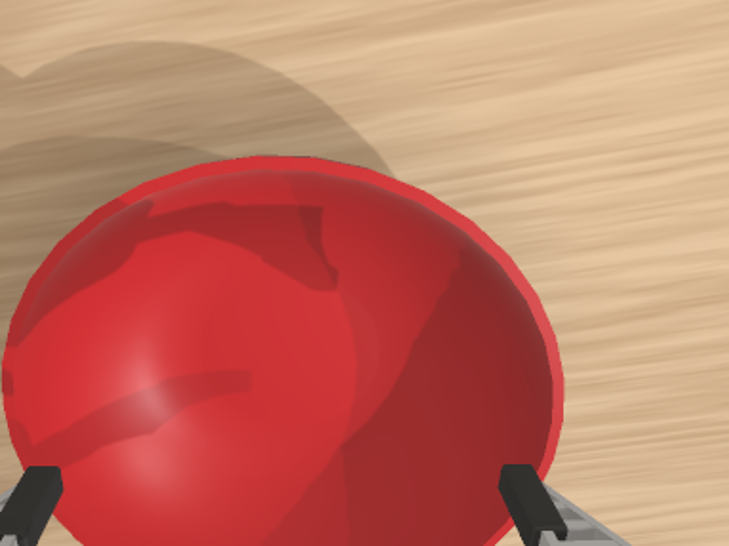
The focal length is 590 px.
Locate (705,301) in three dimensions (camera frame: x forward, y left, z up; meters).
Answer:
(0.207, -0.112, -0.009)

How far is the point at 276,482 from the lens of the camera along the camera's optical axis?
21.5cm

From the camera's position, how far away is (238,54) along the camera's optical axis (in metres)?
0.165

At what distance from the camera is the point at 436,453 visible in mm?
205

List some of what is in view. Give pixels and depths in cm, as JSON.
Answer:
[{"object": "bowl", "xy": [282, 387], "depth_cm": 20.6}]

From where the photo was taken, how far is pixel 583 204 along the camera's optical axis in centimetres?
19.0

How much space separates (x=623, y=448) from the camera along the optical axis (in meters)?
0.231

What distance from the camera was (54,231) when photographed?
0.181 meters

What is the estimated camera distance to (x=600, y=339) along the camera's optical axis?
21.1 centimetres

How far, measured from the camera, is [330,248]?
7.29 inches
